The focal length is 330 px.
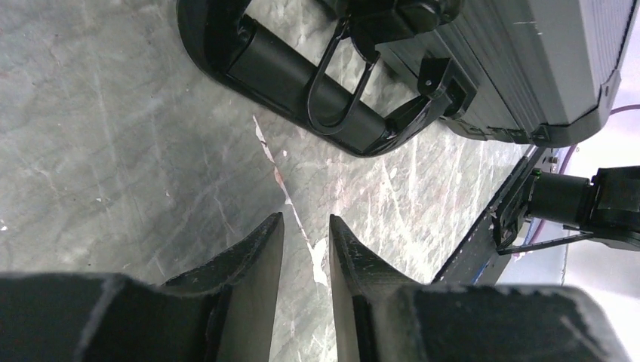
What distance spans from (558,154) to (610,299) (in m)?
0.565

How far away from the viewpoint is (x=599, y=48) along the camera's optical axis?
151mm

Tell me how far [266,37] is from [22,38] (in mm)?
73

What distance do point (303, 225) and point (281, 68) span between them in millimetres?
88

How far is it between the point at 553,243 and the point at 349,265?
382 millimetres

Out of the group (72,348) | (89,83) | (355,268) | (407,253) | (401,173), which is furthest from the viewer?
(407,253)

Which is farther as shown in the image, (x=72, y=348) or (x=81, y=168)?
(x=81, y=168)

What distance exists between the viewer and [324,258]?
0.651 feet

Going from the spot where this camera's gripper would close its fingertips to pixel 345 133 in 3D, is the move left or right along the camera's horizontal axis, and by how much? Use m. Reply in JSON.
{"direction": "right", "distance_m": 0.019}

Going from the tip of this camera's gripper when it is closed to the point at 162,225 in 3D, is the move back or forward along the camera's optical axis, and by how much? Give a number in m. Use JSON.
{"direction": "back", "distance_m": 0.019}

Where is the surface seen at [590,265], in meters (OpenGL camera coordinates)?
(0.696, -0.212, -0.825)

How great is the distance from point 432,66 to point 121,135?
0.144 m

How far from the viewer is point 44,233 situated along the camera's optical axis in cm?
10.5

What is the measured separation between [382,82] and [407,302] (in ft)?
0.622

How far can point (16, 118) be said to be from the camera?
95mm

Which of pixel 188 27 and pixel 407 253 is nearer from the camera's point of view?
pixel 188 27

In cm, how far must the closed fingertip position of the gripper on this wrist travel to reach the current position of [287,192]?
2.6

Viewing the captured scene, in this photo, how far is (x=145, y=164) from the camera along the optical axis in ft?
0.398

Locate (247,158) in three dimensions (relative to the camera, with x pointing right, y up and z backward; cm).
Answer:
(-3.3, 1.1, -15.0)

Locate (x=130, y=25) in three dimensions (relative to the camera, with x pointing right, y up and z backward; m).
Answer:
(-0.065, 0.054, -0.110)

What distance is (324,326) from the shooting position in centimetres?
21.1

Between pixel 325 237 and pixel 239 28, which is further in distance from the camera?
pixel 325 237

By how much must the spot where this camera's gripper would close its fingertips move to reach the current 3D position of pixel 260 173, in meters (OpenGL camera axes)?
(-0.022, 0.022, -0.007)

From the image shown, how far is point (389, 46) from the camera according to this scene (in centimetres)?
16.8

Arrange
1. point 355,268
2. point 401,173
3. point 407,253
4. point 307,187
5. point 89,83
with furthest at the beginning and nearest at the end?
1. point 407,253
2. point 401,173
3. point 307,187
4. point 89,83
5. point 355,268

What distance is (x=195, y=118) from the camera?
13.1cm

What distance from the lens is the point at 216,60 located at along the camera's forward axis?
0.386ft
